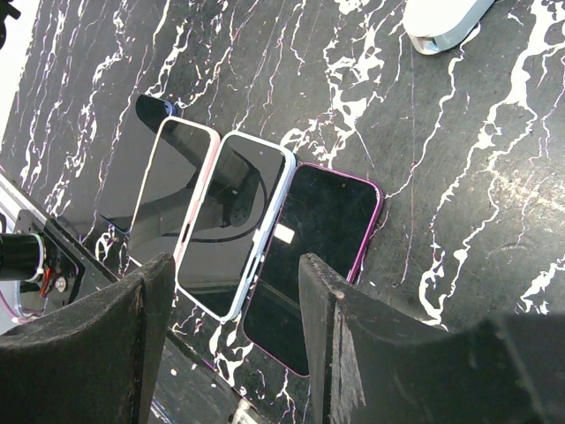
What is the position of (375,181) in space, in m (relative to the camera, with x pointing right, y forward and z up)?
(0.063, 0.268, 0.021)

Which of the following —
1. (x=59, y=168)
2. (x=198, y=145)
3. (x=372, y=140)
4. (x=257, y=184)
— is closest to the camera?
(x=372, y=140)

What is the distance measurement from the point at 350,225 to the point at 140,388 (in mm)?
189

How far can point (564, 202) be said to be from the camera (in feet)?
0.70

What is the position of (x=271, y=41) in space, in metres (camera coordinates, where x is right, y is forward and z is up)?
(-0.010, 0.329, 0.147)

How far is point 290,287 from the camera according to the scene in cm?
28.6

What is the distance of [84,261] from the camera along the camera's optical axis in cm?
45.3

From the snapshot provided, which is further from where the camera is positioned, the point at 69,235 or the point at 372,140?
the point at 69,235

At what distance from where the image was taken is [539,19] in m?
0.23

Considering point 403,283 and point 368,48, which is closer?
point 403,283

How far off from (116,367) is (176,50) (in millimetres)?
384

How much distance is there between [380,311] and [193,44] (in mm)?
369

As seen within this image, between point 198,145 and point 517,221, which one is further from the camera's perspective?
point 198,145

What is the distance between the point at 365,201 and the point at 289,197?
6.0cm

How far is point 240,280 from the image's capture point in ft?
1.01

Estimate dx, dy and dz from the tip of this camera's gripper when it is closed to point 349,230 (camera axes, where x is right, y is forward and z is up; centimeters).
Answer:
(6.3, 11.6, 0.6)

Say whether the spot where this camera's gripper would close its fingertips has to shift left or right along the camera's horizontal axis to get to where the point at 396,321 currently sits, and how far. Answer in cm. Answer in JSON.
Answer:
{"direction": "right", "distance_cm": 4.2}

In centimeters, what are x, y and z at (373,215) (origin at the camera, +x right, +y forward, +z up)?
(5.9, 25.6, -0.2)

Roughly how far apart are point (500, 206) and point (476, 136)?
4.4cm

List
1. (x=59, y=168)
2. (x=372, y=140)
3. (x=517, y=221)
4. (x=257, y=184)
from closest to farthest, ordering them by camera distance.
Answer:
(x=517, y=221), (x=372, y=140), (x=257, y=184), (x=59, y=168)

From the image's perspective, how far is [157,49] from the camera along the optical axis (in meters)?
0.41

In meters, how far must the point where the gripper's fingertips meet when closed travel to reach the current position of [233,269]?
0.17

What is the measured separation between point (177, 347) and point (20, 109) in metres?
0.51

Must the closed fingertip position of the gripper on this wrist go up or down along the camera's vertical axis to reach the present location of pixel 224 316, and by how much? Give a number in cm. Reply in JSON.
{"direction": "down", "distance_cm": 6.7}

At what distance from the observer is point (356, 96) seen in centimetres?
28.2

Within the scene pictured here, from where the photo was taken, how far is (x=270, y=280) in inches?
11.65

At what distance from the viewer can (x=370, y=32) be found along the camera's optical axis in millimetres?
282
